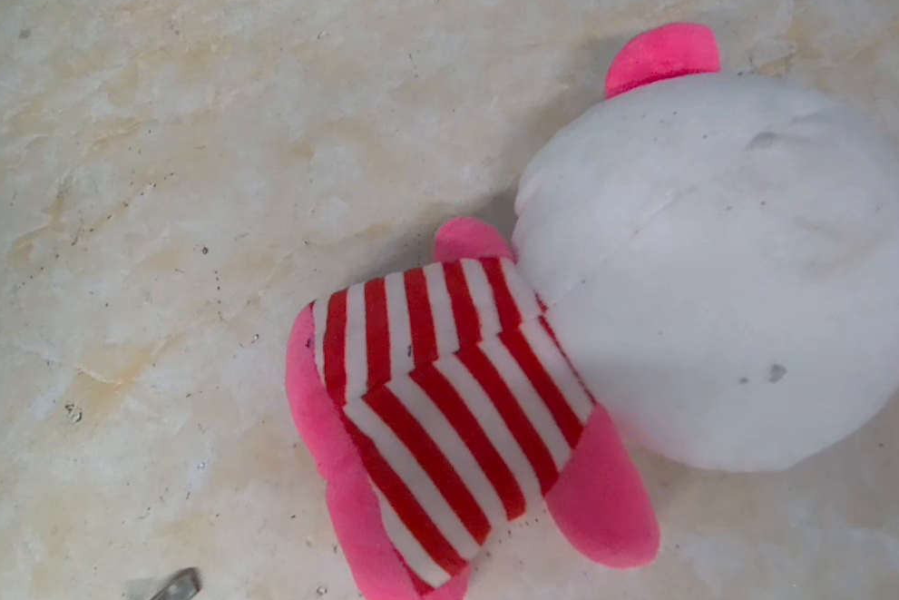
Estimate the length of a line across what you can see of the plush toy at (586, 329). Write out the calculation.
Actual span ≈ 16.6 cm
Edge pixels: (322, 474), (895, 160)
Span in pixels = sqrt((895 - 322)^2 + (474 - 160)^2) = 653 px
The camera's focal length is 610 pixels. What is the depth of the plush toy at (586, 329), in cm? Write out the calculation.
Depth = focal length * actual span / span in pixels = 610 * 16.6 / 653 = 15.5 cm
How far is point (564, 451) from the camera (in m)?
0.17
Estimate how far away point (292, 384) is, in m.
0.17
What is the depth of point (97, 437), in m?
0.26
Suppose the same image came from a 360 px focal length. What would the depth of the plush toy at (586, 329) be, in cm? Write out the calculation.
Depth = focal length * actual span / span in pixels = 360 * 16.6 / 653 = 9.2 cm
